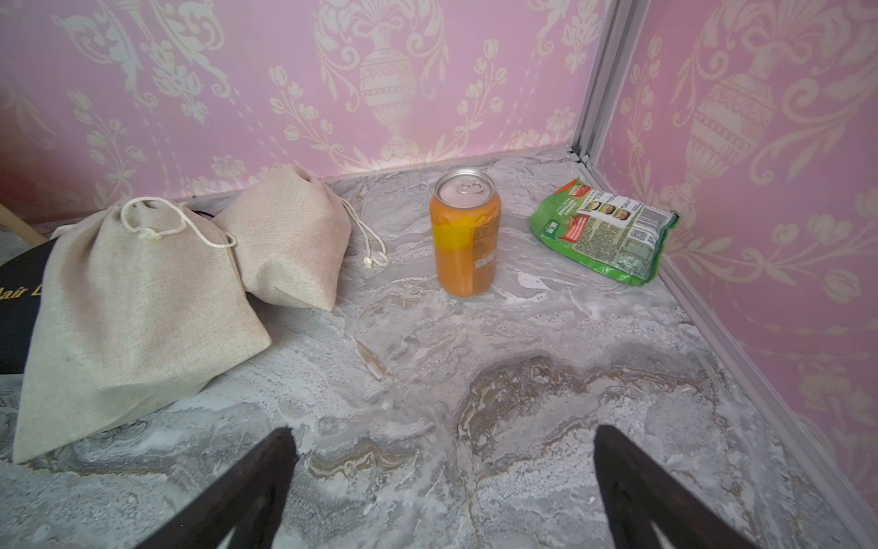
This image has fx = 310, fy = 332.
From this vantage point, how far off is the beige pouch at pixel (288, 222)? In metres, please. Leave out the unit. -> 0.335
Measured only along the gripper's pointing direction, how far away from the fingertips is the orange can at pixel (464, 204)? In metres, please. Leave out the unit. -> 0.188
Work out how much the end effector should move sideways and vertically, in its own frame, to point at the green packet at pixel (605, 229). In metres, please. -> right 0.189, down 0.033
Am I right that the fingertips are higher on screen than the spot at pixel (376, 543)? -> yes
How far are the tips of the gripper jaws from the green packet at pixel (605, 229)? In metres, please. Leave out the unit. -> 0.338
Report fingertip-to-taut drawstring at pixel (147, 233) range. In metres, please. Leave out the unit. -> 0.345
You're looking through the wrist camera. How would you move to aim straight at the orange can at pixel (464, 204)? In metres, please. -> right 0.019, up 0.019
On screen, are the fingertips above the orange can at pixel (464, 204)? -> no
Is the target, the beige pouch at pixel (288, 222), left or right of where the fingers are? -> left
